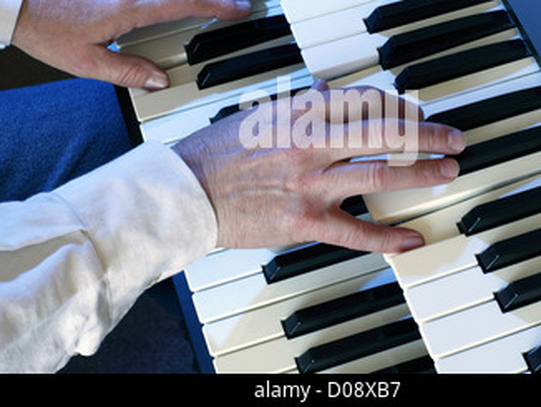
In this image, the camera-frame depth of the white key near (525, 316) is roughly 77.4 centimetres.
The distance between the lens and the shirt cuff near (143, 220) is 79.1 centimetres.
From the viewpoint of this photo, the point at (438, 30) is 85.5 centimetres away.
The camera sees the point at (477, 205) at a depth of 79.9 centimetres.
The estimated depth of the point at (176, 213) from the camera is 79.8 centimetres.
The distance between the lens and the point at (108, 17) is 88.5 centimetres.
